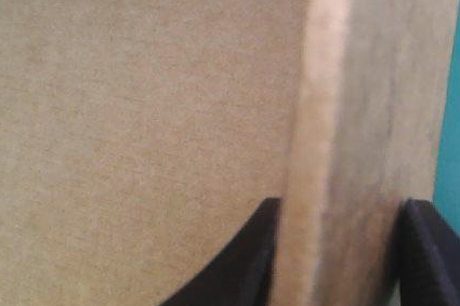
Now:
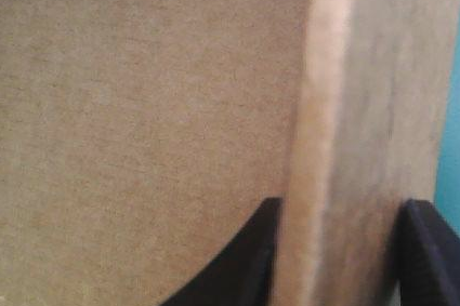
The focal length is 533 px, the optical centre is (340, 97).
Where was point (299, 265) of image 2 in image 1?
moved
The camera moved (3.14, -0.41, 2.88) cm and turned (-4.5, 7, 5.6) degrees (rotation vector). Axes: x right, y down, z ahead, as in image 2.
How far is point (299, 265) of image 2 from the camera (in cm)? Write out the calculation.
Match in image 1: it moved, so can't triangulate
Depth by eye: about 7.2 cm
